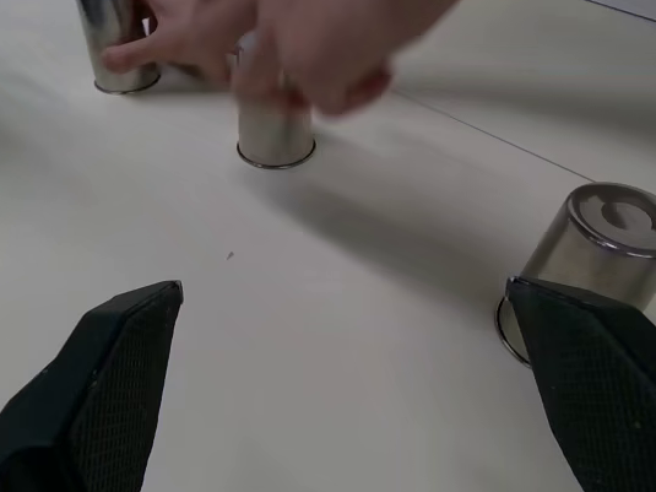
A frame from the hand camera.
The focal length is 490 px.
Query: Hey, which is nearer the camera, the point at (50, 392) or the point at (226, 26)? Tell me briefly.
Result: Going with the point at (50, 392).
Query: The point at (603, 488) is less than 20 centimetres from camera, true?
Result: yes
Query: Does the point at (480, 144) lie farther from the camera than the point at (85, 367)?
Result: yes
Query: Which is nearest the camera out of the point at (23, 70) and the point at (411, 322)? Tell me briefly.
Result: Closer: the point at (411, 322)
